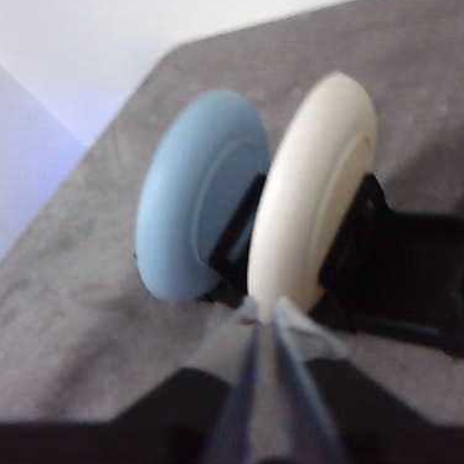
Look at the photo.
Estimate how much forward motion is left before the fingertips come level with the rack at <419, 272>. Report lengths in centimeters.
~29.3 centimeters.

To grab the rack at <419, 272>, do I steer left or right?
Right.

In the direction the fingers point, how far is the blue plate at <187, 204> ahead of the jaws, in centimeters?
~30.3 centimeters.

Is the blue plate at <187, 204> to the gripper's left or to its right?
Left.

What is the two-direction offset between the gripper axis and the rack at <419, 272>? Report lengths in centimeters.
Right 12.6 centimeters, then down 14.3 centimeters.

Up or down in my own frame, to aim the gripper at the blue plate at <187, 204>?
Down.

